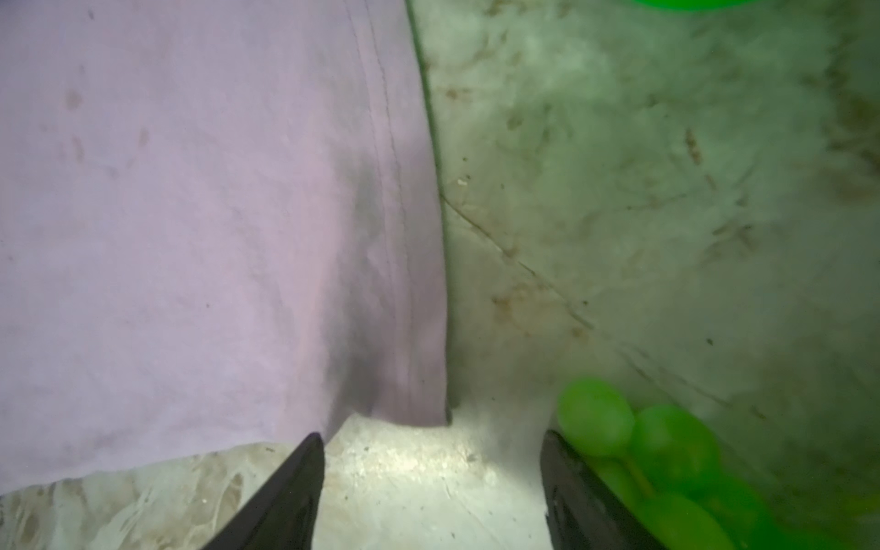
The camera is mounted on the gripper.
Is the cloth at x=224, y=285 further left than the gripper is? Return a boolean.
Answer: true
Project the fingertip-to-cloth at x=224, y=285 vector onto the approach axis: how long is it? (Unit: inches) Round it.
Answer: around 2 inches
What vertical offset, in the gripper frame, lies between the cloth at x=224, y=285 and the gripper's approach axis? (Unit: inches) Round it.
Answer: 1 inch up
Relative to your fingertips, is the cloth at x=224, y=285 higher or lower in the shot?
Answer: higher
